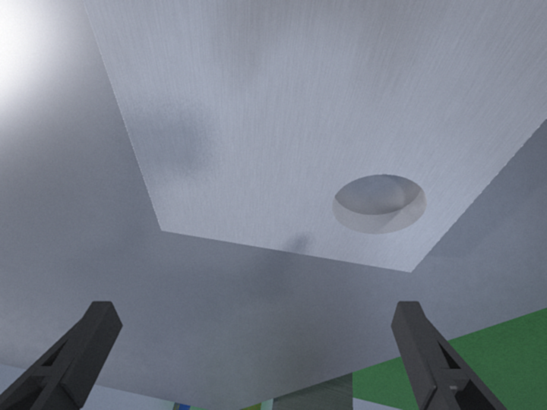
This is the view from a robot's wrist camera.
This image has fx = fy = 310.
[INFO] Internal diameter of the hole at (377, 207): 0.051 m
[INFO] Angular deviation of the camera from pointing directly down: 50 degrees
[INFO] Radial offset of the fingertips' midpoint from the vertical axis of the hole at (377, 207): 0.062 m
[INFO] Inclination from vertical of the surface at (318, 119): 90 degrees
